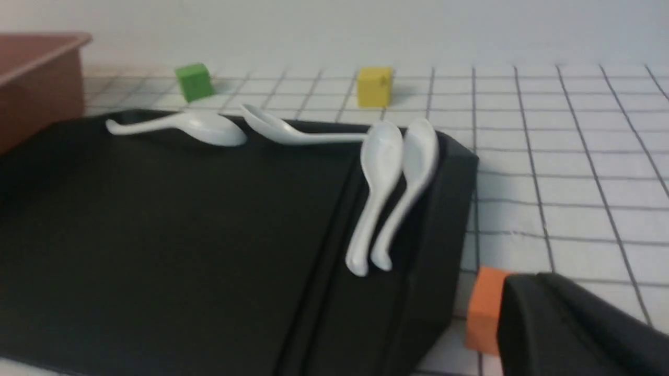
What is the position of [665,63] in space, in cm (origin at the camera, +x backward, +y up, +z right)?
(-51.7, 14.0, 36.1)

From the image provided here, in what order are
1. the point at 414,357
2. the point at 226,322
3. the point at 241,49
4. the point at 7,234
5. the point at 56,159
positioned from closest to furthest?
the point at 414,357 → the point at 226,322 → the point at 7,234 → the point at 56,159 → the point at 241,49

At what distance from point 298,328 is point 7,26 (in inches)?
25.34

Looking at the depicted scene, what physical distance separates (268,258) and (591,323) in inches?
10.22

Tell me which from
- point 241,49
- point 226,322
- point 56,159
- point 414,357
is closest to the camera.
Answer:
point 414,357

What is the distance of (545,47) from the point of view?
20.98 inches

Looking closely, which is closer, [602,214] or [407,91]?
[602,214]

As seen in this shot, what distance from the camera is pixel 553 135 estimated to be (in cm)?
43.1

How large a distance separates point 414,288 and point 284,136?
0.214 meters

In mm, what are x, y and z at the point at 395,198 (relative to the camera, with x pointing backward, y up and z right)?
(-369, -5, 47)

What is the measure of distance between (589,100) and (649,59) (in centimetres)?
11.4

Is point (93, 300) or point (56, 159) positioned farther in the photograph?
point (56, 159)

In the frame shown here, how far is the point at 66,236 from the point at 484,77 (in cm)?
44.8

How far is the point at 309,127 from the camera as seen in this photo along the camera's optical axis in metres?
0.462

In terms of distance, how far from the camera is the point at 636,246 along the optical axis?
312mm

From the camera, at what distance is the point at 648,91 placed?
0.477 m

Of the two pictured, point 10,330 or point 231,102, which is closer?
point 10,330

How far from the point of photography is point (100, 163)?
46.4 cm

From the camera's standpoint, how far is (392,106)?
509mm

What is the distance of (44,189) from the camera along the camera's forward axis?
44.1 centimetres

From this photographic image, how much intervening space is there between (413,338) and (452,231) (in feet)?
0.289

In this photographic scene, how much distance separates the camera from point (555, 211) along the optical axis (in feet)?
1.144

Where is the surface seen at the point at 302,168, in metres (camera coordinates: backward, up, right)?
(-0.422, 0.020, -0.029)
